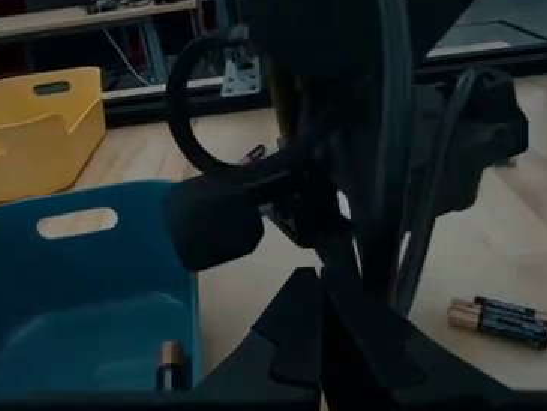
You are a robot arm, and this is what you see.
The spot at column 143, row 129 and the spot at column 56, row 183: which is further from the camera? Answer: The spot at column 143, row 129
Using depth, how far is the spot at column 147, row 24 from the spot at column 32, row 41? [inches] Round it. Answer: 32 inches
What distance is the spot at column 147, row 24 from the camera at? [inches] Round it. Answer: 110 inches
